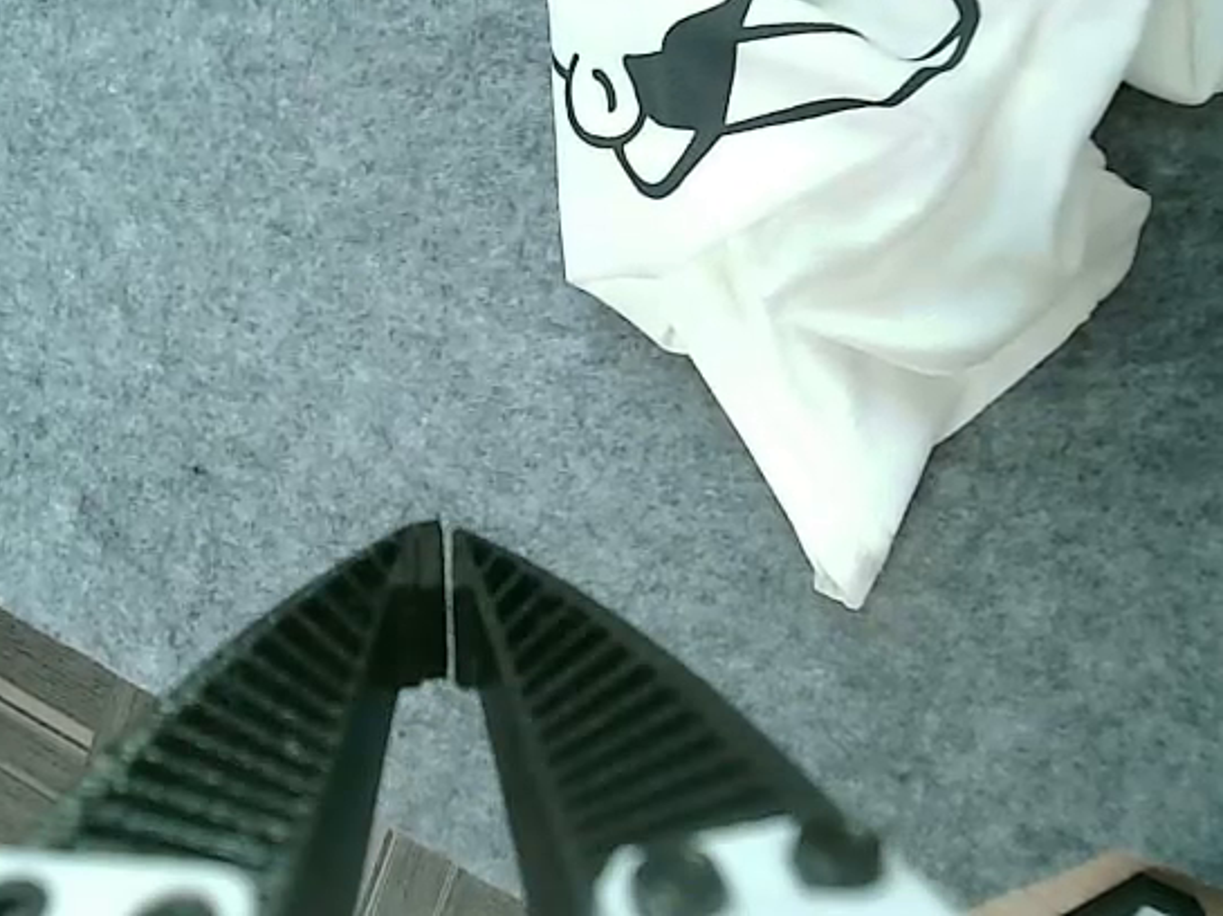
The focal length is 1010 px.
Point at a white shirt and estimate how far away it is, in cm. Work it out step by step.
Location: (865, 221)
Edges: (562, 223), (1143, 223)
Apparent size = 1143 − 562 = 581 px
True size ≈ 13.2 cm
Depth = focal length × true size ÷ apparent size = 1010 × 13.2 ÷ 581 = 22.9 cm
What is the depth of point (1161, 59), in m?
0.222
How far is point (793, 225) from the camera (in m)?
0.223
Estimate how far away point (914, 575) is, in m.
0.259
